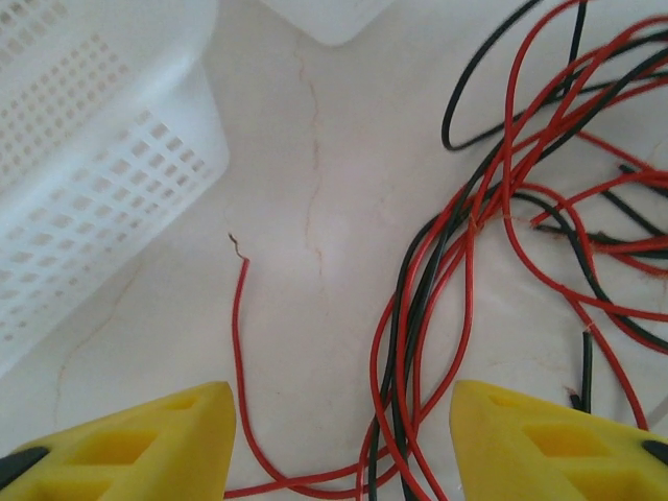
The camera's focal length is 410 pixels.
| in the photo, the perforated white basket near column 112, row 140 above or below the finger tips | above |
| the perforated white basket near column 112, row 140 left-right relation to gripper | left |
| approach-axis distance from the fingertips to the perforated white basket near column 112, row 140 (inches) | 3 |
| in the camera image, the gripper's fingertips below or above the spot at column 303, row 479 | above |
